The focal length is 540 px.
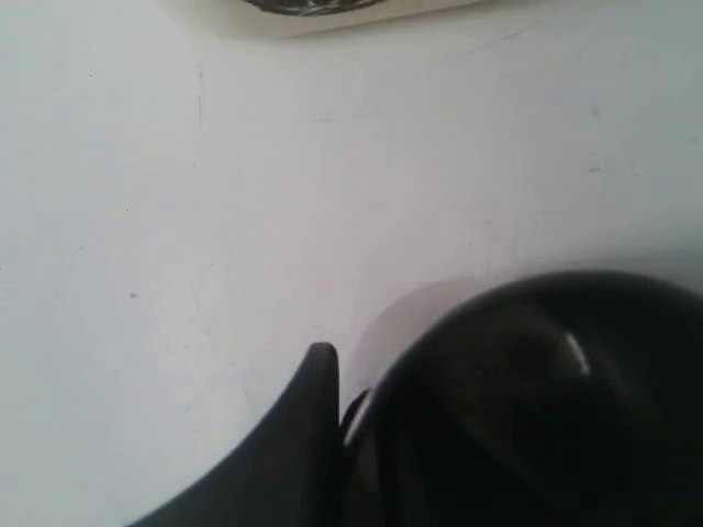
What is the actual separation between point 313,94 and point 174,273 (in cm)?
7.6

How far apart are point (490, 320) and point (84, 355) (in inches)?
5.03

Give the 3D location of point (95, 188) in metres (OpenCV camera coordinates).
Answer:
(-0.086, -0.017, 0.184)

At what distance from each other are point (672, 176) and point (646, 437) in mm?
80

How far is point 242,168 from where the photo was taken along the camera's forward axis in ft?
0.596

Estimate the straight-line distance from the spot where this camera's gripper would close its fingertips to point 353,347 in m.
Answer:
0.048

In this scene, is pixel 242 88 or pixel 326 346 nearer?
pixel 326 346

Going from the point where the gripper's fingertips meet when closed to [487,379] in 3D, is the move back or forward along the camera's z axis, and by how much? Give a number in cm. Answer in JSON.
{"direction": "forward", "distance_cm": 4.0}

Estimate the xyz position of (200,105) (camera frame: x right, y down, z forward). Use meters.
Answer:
(-0.052, -0.046, 0.187)

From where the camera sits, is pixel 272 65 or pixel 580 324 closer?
pixel 580 324

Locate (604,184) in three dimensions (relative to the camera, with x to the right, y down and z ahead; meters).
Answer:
(0.081, -0.017, 0.172)

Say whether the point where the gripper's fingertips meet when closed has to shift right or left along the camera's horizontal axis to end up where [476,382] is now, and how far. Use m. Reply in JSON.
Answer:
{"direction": "right", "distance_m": 0.035}

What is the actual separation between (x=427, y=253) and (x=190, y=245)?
0.254 ft

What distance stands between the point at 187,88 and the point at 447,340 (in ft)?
0.401

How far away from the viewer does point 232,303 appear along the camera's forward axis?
173 mm

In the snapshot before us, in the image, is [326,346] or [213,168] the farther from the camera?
[213,168]

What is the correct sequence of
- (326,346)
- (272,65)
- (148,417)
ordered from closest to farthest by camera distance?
(326,346), (148,417), (272,65)

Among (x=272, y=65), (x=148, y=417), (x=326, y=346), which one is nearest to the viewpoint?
(x=326, y=346)

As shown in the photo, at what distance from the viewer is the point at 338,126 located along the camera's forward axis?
0.182 m

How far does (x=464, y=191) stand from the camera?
6.89 inches

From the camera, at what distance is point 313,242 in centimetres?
17.5

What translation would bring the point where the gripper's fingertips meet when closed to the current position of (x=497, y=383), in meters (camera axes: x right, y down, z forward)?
(0.041, 0.010, 0.039)

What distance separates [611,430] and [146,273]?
147 millimetres

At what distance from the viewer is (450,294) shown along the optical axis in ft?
0.554

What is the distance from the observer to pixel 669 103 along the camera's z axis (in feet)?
0.577

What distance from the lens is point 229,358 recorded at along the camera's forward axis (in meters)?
0.170

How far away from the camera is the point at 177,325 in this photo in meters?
0.173
